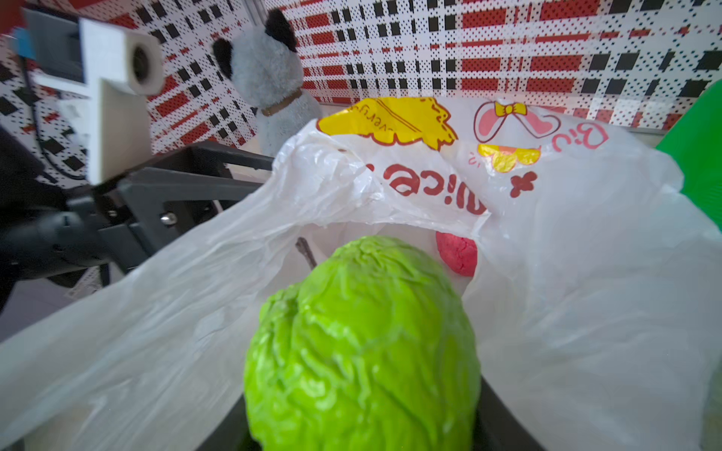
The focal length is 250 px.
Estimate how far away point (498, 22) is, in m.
0.408
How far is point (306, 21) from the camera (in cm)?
60.0
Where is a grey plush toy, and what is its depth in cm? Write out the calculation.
Location: (259, 61)
Opposite edges: (243, 98), (302, 68)
Size in pixels = √((302 − 243)² + (98 − 68)²) = 66 px
Real size ≈ 10.5 cm
Distance from the camera = focal length × real size / size in pixels = 250 × 10.5 / 66 = 39.8 cm
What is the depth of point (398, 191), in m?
0.131
